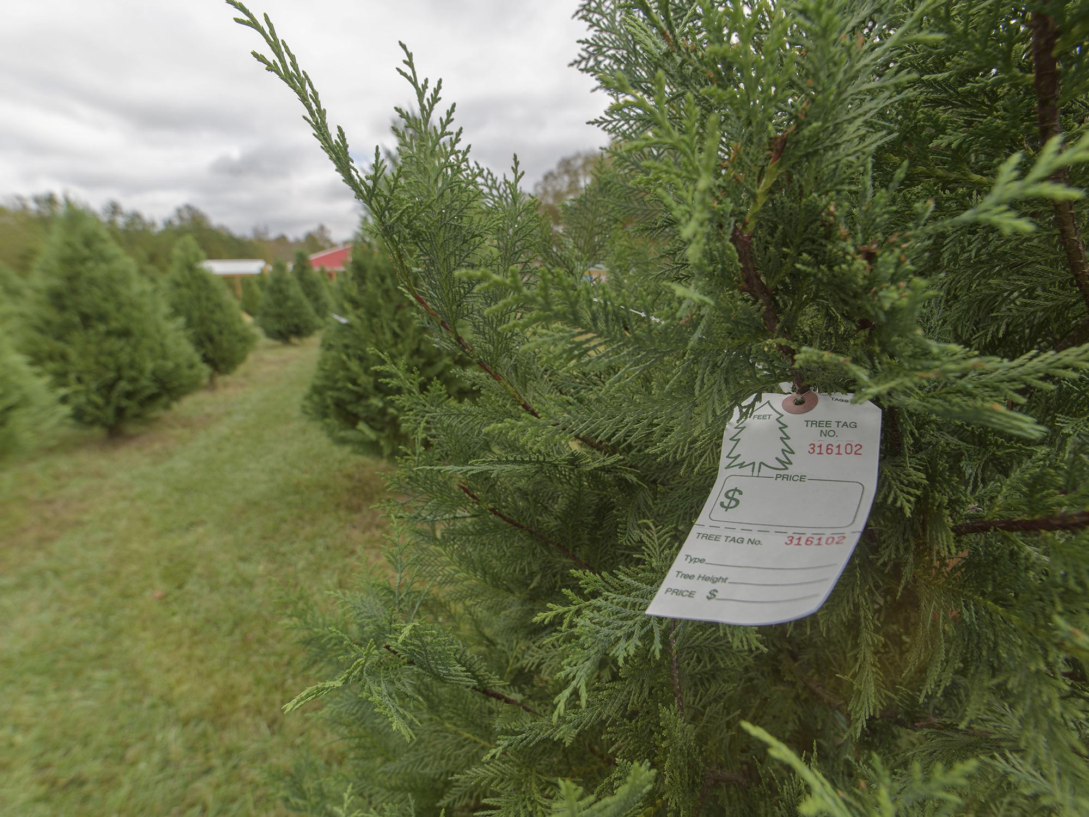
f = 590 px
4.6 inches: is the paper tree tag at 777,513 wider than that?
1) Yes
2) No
2
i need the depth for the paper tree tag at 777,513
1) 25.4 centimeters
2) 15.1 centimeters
1
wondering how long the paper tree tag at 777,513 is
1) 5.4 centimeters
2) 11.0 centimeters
2
